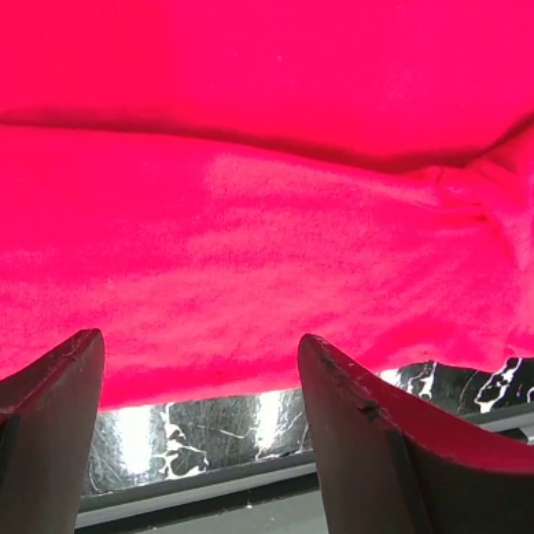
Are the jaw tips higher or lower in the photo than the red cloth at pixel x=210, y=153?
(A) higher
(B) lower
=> B
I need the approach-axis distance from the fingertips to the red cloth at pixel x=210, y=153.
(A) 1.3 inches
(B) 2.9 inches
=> B
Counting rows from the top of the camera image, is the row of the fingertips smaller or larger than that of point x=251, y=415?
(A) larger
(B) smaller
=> B
